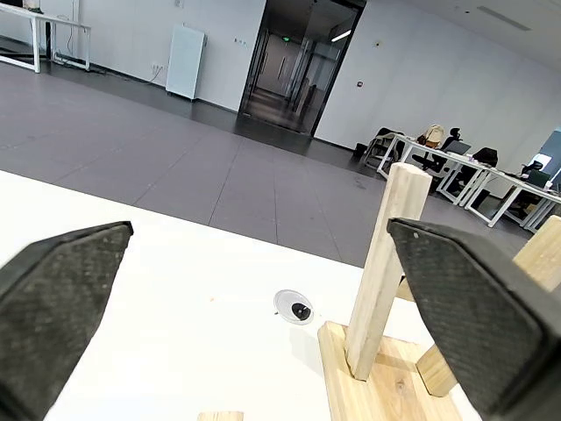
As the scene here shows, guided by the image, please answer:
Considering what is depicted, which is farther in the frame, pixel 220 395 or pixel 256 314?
pixel 256 314

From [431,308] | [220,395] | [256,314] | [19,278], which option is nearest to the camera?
[19,278]

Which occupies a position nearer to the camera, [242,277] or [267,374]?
[267,374]

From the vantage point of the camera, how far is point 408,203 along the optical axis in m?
0.212

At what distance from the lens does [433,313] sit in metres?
0.074

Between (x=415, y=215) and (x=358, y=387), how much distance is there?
185 mm

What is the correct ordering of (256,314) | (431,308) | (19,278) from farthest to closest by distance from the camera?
1. (256,314)
2. (431,308)
3. (19,278)

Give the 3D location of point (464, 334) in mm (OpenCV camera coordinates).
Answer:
(44, 27, 62)

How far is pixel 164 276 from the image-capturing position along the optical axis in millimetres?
343

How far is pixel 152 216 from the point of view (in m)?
0.436

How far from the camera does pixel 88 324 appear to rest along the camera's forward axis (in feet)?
0.245

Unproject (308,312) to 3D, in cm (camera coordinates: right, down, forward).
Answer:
(4.5, 13.2, 37.1)

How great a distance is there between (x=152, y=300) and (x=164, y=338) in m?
0.052

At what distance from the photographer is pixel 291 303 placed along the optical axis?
1.241 feet

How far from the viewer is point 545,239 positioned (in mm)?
242

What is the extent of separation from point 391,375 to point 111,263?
1.050ft

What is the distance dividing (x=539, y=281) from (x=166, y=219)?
1.550 feet

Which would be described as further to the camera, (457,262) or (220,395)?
(220,395)

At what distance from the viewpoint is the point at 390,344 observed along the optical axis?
337 mm

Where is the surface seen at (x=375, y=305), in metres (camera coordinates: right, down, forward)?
(0.094, 0.082, 0.250)

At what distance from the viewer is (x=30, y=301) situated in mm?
53

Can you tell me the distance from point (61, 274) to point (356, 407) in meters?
0.281

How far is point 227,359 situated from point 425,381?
0.224m
